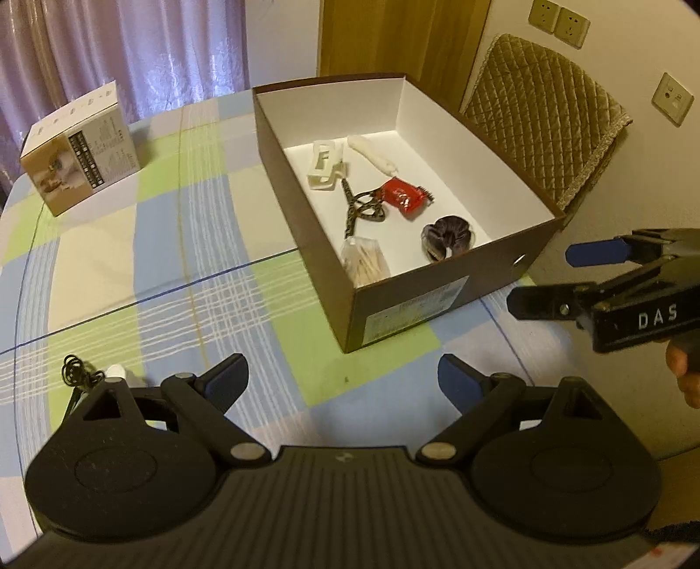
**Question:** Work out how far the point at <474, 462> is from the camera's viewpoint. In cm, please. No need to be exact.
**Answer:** Approximately 5 cm.

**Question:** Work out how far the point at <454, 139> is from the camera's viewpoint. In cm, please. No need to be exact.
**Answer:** Approximately 40 cm.

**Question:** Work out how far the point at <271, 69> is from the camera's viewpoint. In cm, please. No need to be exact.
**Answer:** Approximately 93 cm.

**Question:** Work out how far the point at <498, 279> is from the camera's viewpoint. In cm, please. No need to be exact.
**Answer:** Approximately 33 cm.

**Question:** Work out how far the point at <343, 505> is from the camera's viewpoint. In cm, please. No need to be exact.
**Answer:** Approximately 4 cm.

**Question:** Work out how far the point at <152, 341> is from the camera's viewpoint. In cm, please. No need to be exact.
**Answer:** Approximately 30 cm.

